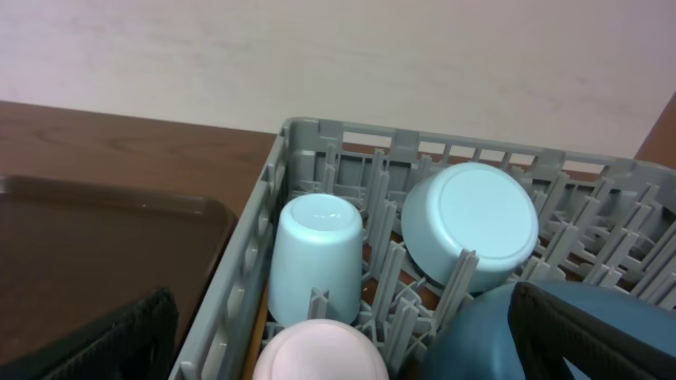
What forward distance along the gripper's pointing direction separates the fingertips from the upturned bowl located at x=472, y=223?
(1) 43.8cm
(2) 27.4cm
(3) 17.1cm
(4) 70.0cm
(3)

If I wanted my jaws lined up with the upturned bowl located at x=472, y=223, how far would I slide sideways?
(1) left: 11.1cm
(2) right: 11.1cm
(2)

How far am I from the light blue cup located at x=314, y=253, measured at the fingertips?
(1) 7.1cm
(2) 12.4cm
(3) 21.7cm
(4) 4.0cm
(2)

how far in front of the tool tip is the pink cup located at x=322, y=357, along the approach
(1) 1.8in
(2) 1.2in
(2)

